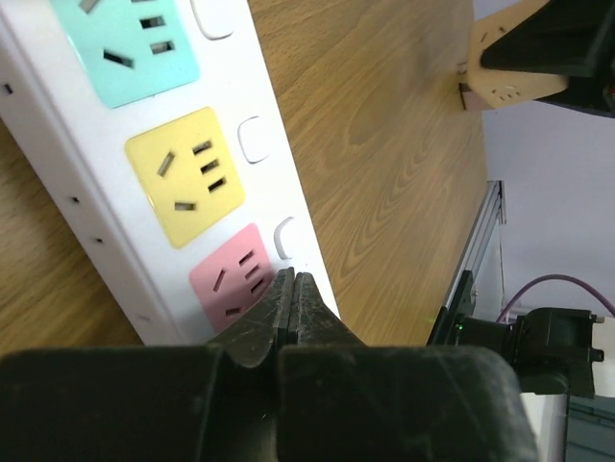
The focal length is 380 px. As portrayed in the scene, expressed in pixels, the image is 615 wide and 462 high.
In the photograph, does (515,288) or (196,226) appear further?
(515,288)

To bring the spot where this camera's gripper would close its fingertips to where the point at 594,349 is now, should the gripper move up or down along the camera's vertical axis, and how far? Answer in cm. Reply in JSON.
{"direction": "down", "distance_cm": 9.1}

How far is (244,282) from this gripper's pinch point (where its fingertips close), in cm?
2.4

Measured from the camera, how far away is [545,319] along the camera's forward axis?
396mm

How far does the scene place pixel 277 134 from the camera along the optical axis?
0.461 ft

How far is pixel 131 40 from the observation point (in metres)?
0.10

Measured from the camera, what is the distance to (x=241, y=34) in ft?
0.41

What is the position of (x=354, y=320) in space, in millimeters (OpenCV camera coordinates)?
(31, 60, 267)

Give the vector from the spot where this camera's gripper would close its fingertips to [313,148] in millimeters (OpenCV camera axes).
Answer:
(8, -66, 65)

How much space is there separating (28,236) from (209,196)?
0.170 ft

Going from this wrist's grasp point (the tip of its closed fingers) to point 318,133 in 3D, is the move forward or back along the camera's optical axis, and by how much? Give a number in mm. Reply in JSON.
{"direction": "forward", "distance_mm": 68}

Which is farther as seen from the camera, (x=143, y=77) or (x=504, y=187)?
(x=504, y=187)

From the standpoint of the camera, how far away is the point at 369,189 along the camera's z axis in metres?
0.27

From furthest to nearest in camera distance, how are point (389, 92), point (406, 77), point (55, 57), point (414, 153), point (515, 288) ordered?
point (515, 288)
point (414, 153)
point (406, 77)
point (389, 92)
point (55, 57)

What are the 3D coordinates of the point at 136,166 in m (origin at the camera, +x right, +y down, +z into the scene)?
(-0.046, -0.019, 0.098)

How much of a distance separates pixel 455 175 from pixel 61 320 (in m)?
0.43

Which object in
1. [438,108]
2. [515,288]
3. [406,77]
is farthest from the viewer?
[515,288]

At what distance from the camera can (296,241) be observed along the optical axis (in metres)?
0.15

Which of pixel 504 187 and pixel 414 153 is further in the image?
pixel 504 187

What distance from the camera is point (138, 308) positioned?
11.5cm

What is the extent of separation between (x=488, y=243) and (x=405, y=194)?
37.0 cm

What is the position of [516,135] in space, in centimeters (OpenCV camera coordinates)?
(31.7, -15.5, 57.2)

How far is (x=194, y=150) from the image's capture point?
113 mm

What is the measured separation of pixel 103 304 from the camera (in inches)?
4.88

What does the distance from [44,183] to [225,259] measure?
55mm

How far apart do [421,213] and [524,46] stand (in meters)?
0.16

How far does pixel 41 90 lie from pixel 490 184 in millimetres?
662
